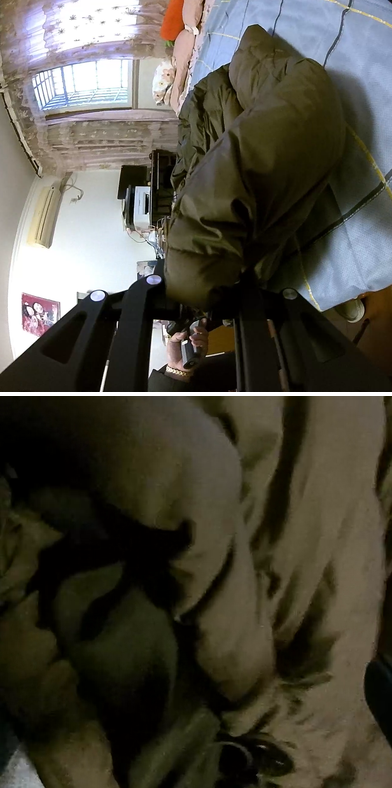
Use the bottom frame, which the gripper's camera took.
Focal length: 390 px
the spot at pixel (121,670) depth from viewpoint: 8.6 cm
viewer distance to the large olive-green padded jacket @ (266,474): 7.7 cm
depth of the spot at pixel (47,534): 7.4 cm
